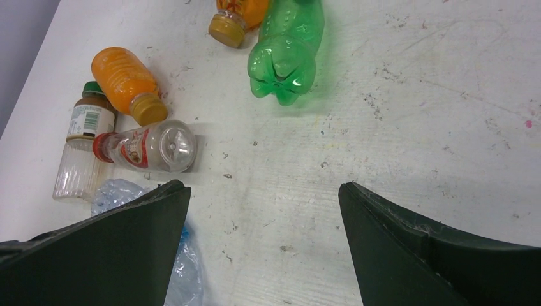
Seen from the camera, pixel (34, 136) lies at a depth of 51.3 cm.
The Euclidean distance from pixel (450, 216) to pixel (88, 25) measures 68.0 cm.
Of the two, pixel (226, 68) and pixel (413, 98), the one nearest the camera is pixel (413, 98).
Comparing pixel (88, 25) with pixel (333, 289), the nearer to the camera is pixel (333, 289).
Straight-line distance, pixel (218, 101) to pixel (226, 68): 4.6 cm.
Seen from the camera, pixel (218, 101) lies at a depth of 33.0 cm.
